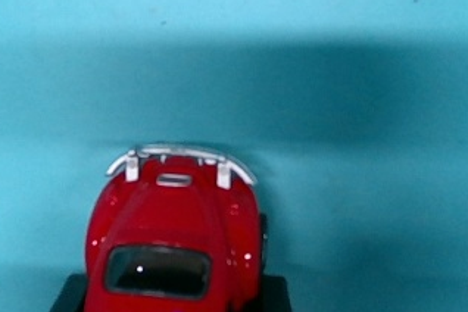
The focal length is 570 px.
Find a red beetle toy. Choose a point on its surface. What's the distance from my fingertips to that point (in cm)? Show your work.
Where the fingertips would meet: pixel (179, 309), depth ≈ 16.4 cm
Red beetle toy: pixel (168, 265), depth ≈ 12.8 cm
Forward = object depth - fingertip depth = 12.8 - 16.4 = -3.6 cm
Right of the fingertips ≈ 0.0 cm
Down from the fingertips ≈ -2.3 cm
Total distance = √(forward² + right² + down²) = √((-3.6)² + 0.0² + (-2.3)²) = 4.3 cm
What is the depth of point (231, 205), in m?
0.142
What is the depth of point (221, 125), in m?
0.160
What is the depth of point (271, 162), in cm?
16.1
